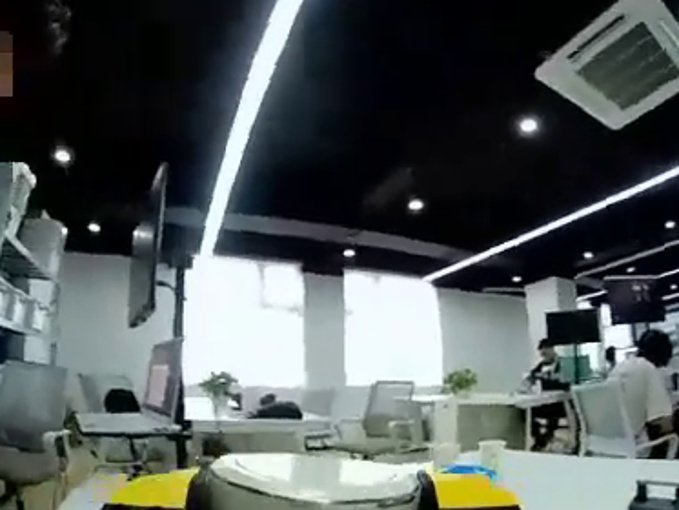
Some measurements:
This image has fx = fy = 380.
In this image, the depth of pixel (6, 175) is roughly 68.6 inches.
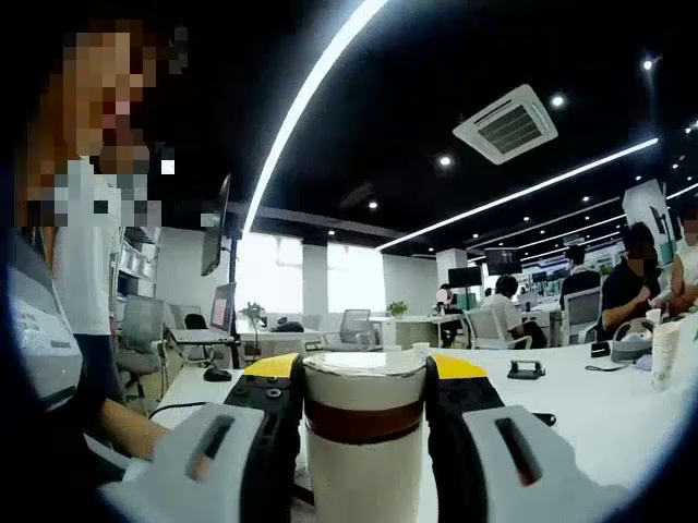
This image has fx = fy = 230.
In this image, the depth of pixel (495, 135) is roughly 76.6 inches.
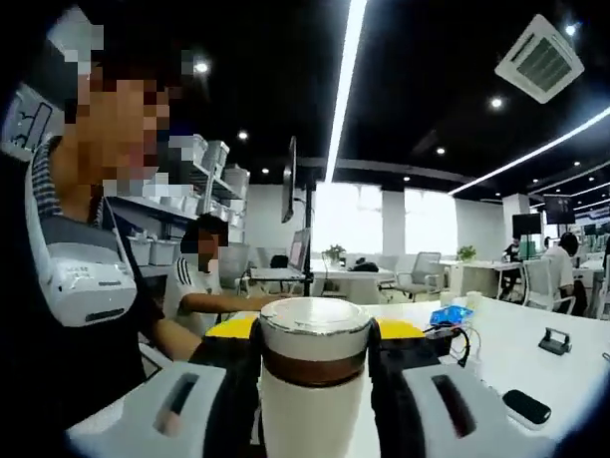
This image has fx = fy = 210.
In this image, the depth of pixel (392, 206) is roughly 185.0 inches.
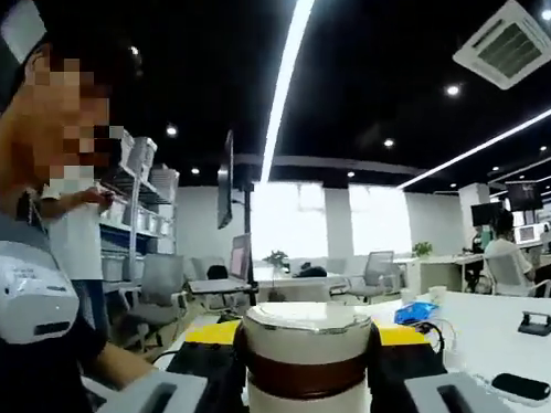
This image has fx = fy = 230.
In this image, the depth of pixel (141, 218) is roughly 88.5 inches.
